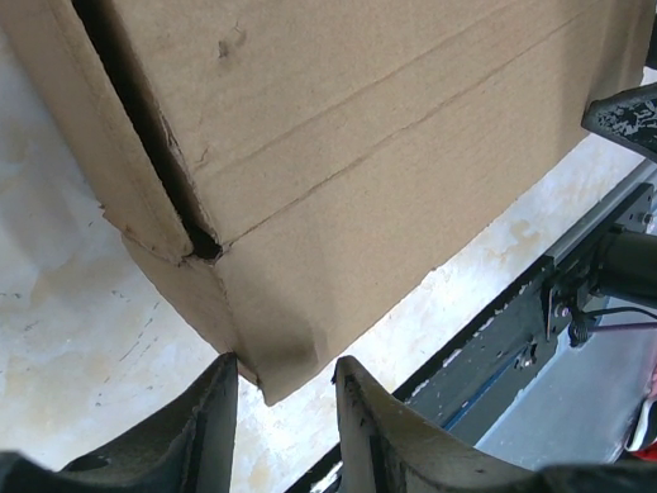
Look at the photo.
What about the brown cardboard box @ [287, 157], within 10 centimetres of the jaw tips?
yes

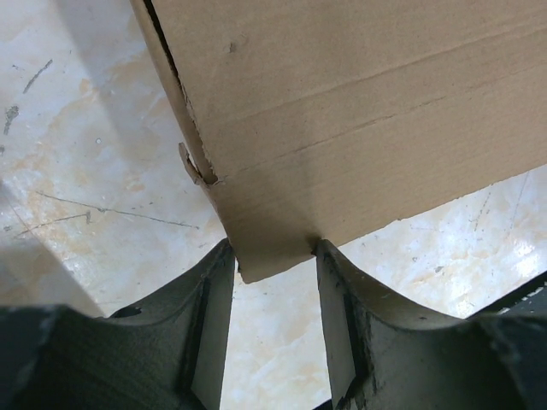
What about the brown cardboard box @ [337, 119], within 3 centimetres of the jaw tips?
no

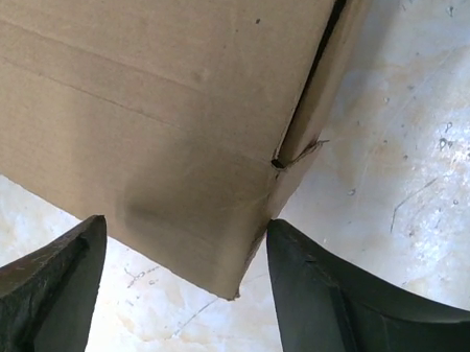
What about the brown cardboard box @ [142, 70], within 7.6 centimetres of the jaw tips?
yes

